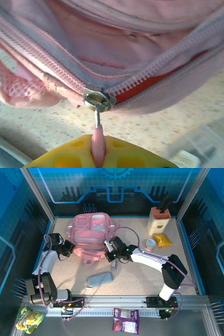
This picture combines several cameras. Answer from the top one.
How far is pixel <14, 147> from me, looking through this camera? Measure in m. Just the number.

0.22

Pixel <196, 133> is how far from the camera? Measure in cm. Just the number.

19

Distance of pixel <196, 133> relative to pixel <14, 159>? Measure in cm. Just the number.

19

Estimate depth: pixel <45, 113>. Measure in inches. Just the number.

9

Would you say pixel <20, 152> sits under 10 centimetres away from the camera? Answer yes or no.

no

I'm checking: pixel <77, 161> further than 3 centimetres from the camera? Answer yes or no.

yes

